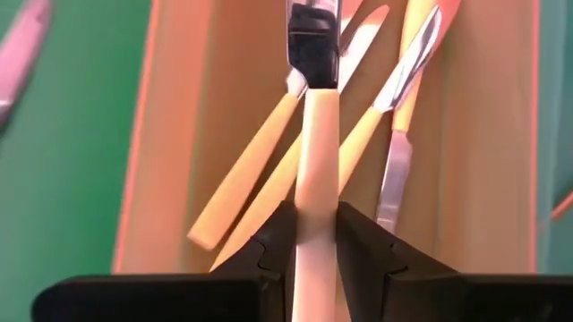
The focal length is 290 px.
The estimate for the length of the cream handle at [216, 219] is 11 centimetres.
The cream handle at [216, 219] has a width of 2 centimetres.
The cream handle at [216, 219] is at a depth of 18 centimetres.
